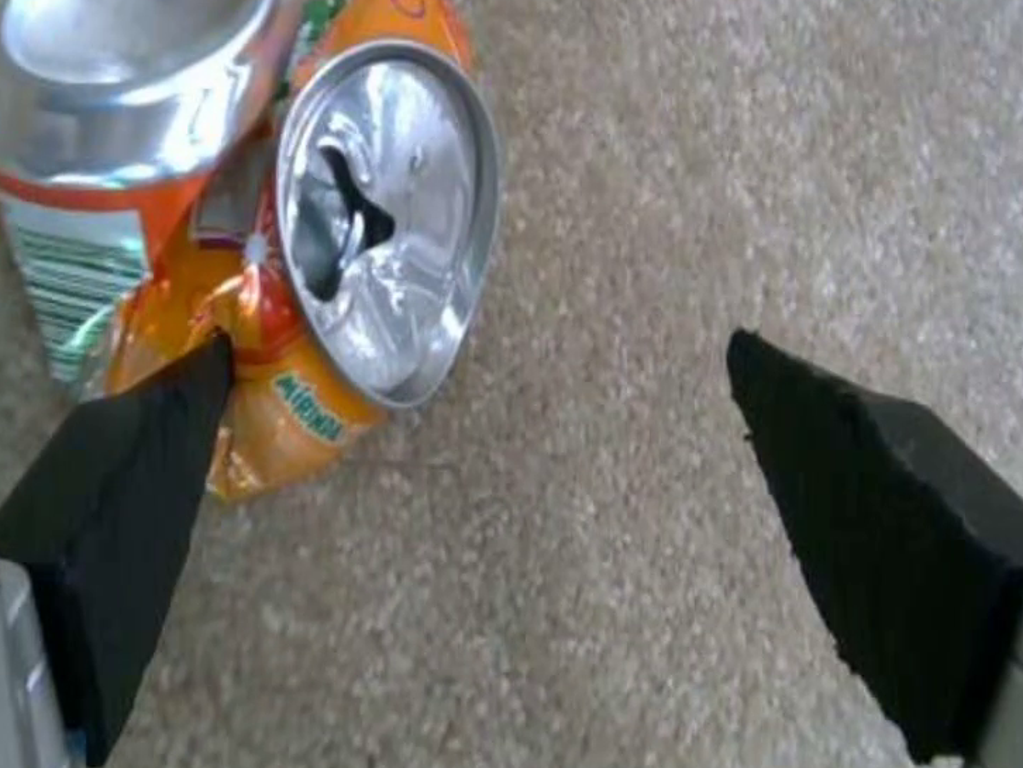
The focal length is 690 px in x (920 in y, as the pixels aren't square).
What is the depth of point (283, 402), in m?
0.12
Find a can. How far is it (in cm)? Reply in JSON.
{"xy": [150, 20], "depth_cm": 11.7}
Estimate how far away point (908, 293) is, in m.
0.22
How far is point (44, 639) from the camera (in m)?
0.07
